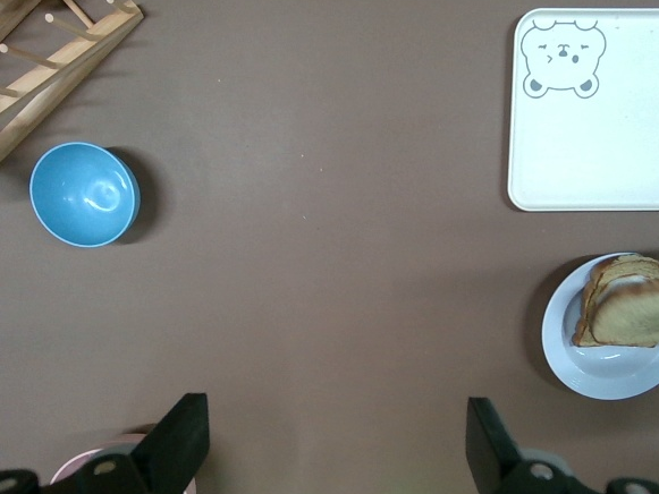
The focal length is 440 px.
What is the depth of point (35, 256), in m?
0.627
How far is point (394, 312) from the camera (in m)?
0.650
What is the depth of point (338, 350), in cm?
65.8
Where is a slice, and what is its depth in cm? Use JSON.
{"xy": [649, 313], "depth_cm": 57.4}
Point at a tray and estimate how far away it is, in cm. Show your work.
Location: (618, 88)
Endpoints: (617, 9), (617, 209)
Span in pixels = 209 - 9 = 200 px
Actual span ≈ 26.8 cm
Distance from the camera = focal length × actual span / span in pixels = 440 × 26.8 / 200 = 59.0 cm
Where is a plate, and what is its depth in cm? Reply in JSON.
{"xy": [598, 372], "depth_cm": 64.9}
